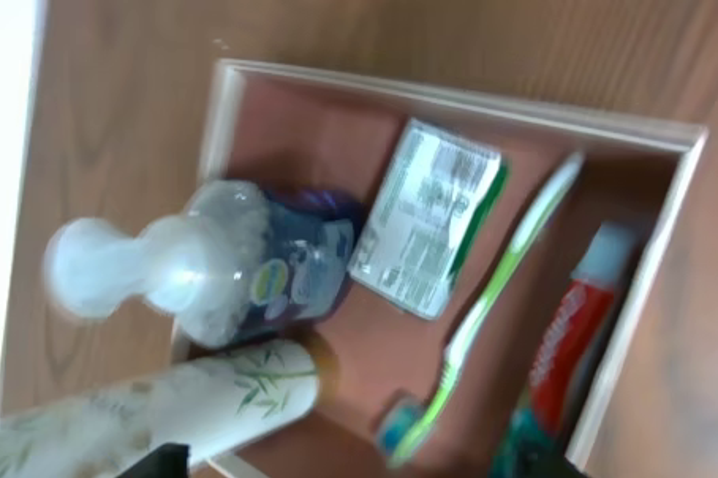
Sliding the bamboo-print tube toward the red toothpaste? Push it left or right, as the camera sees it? Right.
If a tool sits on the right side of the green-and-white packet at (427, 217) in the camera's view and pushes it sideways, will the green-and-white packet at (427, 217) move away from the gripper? No.
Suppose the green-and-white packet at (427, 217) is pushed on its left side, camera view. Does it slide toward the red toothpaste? Yes.
